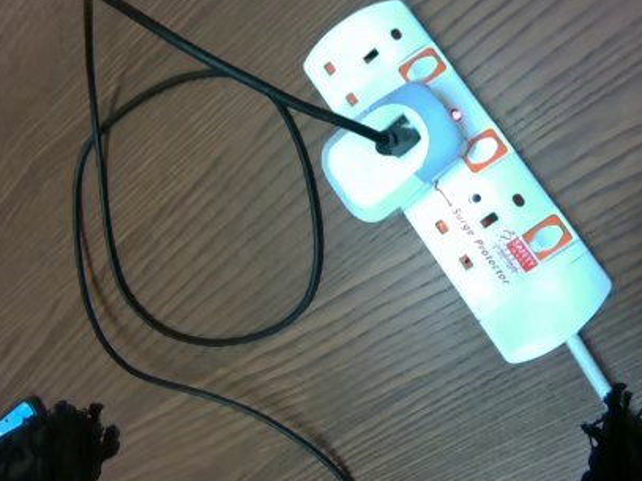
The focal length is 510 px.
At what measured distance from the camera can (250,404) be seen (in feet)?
1.18

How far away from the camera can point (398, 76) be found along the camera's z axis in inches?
10.58

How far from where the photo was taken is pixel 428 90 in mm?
239

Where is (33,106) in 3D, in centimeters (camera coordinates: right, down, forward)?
(-22.8, -10.7, 42.1)

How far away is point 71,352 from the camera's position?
0.43 metres

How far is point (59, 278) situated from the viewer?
426 millimetres

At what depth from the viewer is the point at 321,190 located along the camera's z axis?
1.057 feet

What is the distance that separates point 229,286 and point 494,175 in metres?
0.19

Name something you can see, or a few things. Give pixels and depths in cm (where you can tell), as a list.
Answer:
- plug (393,131): 23.4 cm
- small red light (456,112)
- white socket (458,172): 26.0 cm

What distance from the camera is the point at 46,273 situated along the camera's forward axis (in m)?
0.43

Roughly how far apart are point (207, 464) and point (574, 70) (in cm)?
35.3

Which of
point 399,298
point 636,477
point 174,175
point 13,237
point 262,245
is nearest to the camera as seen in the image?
point 636,477

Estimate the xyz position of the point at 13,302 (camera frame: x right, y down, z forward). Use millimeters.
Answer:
(-263, 53, 452)

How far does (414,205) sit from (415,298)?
2.42 inches

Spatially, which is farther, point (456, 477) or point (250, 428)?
point (250, 428)

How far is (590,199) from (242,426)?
26.9cm

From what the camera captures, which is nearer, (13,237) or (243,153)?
(243,153)

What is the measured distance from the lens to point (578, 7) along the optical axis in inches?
9.95
